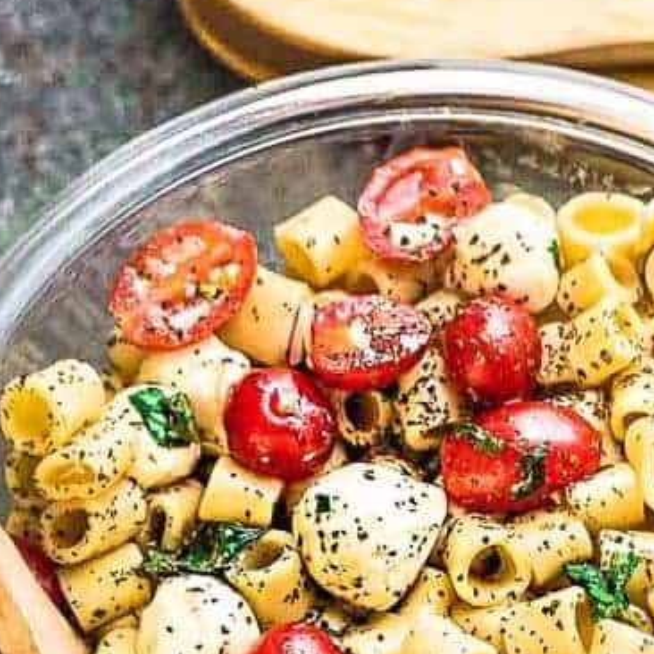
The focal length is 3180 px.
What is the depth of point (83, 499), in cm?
62.4
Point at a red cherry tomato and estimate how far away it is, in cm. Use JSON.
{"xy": [517, 456], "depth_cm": 62.2}
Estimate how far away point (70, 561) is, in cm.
63.5
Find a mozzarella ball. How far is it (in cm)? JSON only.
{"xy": [368, 531], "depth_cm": 61.6}
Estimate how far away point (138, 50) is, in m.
0.729
